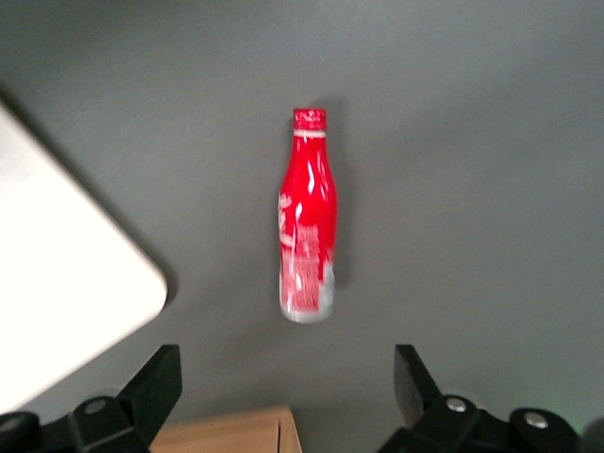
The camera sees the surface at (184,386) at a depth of 416 mm.
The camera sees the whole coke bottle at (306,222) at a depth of 312 mm.
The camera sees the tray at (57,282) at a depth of 360 mm.
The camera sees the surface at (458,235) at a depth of 376 mm.
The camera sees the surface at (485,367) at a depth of 436 mm.
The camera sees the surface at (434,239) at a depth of 375 mm.
